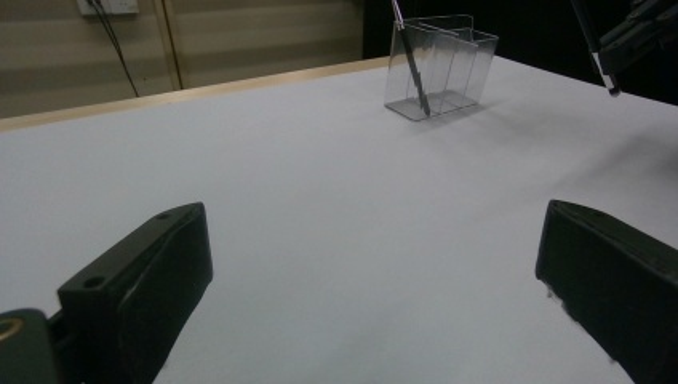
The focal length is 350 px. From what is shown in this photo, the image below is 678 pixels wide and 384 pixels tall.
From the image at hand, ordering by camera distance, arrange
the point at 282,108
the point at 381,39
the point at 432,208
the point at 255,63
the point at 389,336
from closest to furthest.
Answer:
the point at 389,336 < the point at 432,208 < the point at 282,108 < the point at 381,39 < the point at 255,63

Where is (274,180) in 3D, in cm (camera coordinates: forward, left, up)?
(29.7, 5.6, 1.1)

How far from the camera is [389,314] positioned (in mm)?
197

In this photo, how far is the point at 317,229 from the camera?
0.820 feet

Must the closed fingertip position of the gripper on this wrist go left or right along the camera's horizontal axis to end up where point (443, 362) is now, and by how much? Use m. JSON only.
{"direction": "right", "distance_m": 0.044}

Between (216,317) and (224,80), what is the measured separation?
1.50 meters

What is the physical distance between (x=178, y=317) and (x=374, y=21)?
1.48 meters

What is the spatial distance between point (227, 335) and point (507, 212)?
0.23m

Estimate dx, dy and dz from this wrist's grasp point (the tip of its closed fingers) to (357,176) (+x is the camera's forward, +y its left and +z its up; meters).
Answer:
(0.196, -0.006, 0.022)

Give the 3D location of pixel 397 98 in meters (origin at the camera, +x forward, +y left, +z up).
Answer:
(0.416, -0.070, 0.113)

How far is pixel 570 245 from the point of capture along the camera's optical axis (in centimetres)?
8.1

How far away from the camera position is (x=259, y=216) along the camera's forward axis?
25.8cm

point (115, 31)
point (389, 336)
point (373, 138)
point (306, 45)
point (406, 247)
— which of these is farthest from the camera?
point (306, 45)

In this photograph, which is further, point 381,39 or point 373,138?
point 381,39

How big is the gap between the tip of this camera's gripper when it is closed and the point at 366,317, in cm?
10.3

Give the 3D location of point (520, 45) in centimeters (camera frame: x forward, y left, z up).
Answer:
(100.5, -52.9, 42.9)

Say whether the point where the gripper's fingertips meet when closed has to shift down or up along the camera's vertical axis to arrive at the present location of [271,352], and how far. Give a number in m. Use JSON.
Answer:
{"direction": "down", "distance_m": 0.073}

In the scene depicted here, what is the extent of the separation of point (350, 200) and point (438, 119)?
0.20 metres

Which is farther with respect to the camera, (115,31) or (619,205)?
(115,31)

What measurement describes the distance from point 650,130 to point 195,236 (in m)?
0.55

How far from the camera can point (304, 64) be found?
5.629ft

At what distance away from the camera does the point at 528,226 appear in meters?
0.27

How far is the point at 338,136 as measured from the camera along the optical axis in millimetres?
367

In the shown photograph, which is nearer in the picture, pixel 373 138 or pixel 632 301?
pixel 632 301

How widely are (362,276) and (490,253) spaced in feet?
0.31

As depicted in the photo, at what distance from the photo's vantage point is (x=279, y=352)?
0.574 ft

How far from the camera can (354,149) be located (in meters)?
0.35
